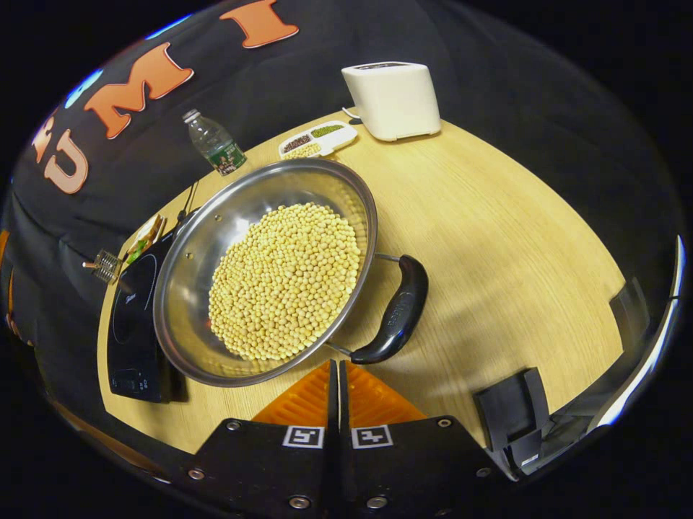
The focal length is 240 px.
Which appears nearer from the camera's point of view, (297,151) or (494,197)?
(494,197)

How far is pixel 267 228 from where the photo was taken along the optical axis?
26.5cm

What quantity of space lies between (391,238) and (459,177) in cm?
13.8

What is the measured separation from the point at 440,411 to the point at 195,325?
25.6cm

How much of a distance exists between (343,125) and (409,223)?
345 millimetres

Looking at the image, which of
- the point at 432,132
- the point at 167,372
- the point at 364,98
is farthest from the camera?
the point at 432,132

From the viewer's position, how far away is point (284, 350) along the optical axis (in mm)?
173

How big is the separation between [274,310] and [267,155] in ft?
1.589

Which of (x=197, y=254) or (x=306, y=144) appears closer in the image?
(x=197, y=254)

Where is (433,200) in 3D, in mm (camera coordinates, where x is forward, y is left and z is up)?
(249, -101, 78)

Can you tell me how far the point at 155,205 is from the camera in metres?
0.660

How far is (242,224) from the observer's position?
0.279 m

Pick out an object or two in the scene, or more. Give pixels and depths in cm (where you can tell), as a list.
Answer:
- black handle (398,311)
- toaster (394,97): 26.3 cm
- induction cooktop (133,316)
- pot (266,271): 23.0 cm
- small divided dish (319,139): 41.2 cm
- water bottle (216,148)

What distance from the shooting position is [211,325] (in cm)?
21.5

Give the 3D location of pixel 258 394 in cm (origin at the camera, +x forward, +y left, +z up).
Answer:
(17.4, 8.3, -14.6)

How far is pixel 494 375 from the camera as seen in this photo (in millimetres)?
130

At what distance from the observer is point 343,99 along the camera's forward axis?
0.571 metres

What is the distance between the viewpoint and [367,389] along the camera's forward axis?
10.0 centimetres
